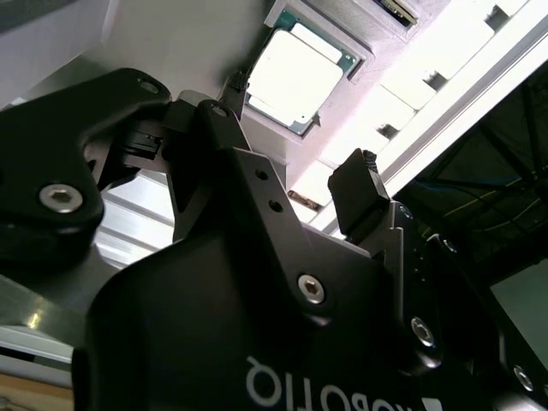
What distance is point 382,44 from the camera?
0.600ft

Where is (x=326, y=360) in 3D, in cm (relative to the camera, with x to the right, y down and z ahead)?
(1.1, 3.1, 6.7)

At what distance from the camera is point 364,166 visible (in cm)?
14.5

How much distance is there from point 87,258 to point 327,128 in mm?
178

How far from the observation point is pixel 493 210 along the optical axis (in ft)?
4.354

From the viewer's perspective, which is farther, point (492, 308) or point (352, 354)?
point (492, 308)

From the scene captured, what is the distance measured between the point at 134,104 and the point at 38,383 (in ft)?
3.471

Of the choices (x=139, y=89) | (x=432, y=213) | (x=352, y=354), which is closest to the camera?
(x=352, y=354)

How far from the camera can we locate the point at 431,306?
8.7 centimetres

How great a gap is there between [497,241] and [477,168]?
0.451 metres

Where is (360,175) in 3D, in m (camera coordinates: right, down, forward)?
(0.038, -0.013, 0.146)

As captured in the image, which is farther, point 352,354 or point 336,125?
point 336,125

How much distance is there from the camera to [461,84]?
0.201m

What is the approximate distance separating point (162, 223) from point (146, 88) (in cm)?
19.2

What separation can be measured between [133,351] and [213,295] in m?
0.018

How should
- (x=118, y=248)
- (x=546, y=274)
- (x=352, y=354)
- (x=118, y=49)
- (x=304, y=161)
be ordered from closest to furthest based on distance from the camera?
(x=352, y=354) < (x=118, y=49) < (x=304, y=161) < (x=118, y=248) < (x=546, y=274)

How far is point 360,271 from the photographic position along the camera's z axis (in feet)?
0.305

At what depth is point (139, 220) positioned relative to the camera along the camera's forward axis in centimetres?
27.8

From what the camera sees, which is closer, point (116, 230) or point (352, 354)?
point (352, 354)

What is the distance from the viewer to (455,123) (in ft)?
0.710

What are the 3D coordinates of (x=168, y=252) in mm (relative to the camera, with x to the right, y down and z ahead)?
(-22, 10, 71)

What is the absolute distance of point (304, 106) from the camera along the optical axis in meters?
0.197
